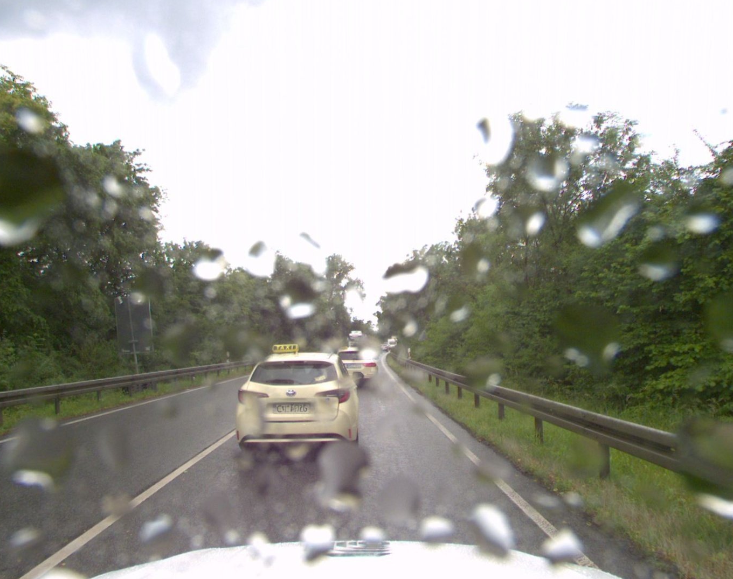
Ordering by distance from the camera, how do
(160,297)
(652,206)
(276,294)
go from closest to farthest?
(652,206), (160,297), (276,294)

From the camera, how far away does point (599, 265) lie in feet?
44.2

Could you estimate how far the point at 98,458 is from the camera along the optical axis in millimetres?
6967

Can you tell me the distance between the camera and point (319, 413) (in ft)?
22.0

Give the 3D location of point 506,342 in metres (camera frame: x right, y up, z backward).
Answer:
(5.27, -2.06, -20.05)

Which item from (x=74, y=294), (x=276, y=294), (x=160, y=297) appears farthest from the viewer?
(x=276, y=294)

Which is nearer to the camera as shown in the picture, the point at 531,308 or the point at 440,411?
the point at 440,411

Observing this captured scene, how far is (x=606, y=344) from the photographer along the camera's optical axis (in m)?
11.6

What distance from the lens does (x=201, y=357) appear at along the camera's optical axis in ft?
95.8

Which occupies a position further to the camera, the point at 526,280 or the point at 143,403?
the point at 526,280

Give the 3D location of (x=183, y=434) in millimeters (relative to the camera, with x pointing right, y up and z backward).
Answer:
(-3265, -2539, -8884)

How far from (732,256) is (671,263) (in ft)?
3.11

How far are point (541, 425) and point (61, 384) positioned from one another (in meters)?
13.2

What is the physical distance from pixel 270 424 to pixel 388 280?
50571 mm

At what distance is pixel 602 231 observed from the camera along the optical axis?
553 inches

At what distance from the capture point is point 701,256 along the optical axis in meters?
10.0

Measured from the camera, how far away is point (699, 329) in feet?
38.4

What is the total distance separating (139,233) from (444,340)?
16.9m

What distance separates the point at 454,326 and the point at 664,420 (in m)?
20.1

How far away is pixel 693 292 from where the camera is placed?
32.1ft

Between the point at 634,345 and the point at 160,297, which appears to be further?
the point at 160,297

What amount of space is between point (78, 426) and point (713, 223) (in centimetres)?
1243

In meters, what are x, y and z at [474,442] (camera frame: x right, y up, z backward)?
(1.61, -2.30, -7.80)
